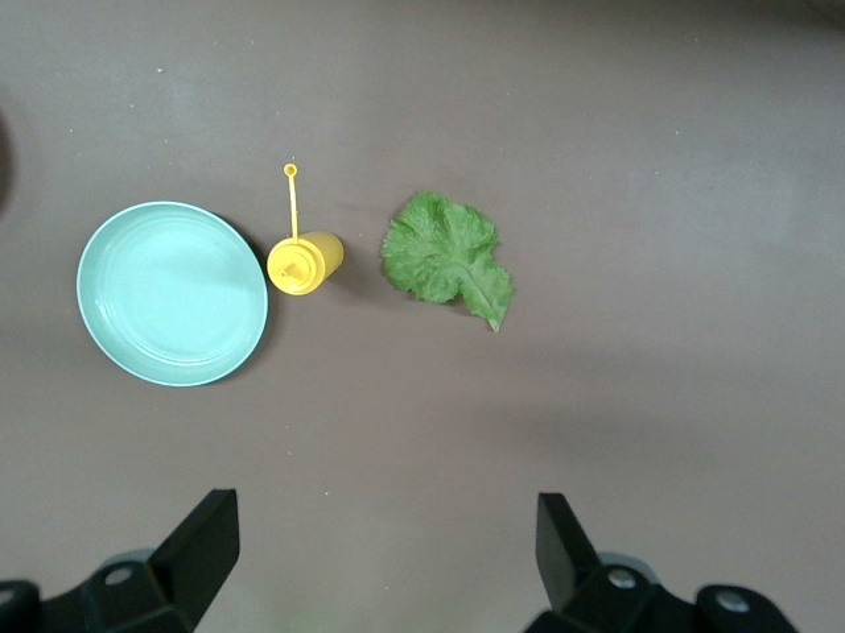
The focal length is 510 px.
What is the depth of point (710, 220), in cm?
55.1
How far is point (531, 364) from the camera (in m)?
0.582
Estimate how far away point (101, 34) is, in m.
0.508
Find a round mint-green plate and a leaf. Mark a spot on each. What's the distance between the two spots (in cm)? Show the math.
Round mint-green plate: at (172, 286), depth ≈ 55.2 cm
Leaf: at (439, 244), depth ≈ 53.3 cm
Gap across the image ≈ 29.2 cm
Depth gap = 55.2 - 53.3 = 1.9 cm
Total distance = √(gap across the image² + depth gap²) = √(29.2² + 1.9²) = 29.3 cm
